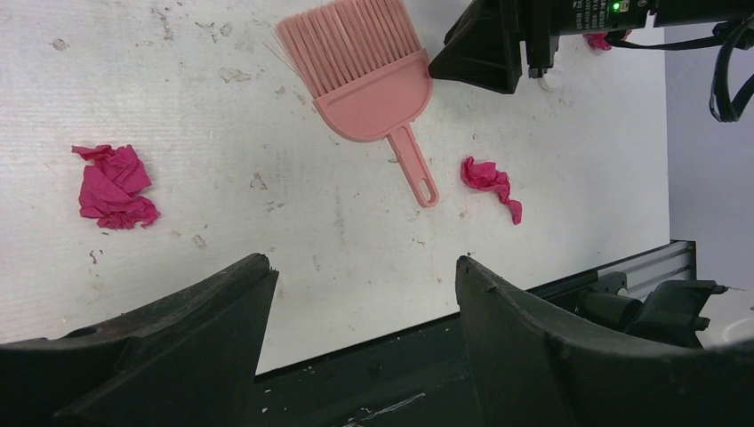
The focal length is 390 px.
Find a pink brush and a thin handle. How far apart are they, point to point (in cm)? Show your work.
Pink brush: at (349, 42), depth ≈ 32.3 cm
Thin handle: at (401, 138), depth ≈ 35.2 cm
Difference in the image plane ≈ 8.8 cm
Depth difference = 35.2 - 32.3 = 2.9 cm
Straight-line distance = √(difference in the image plane² + depth difference²) = √(8.8² + 2.9²) = 9.3 cm
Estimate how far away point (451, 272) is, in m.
0.387
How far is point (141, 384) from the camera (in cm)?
6.8
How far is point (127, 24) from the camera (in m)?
0.247
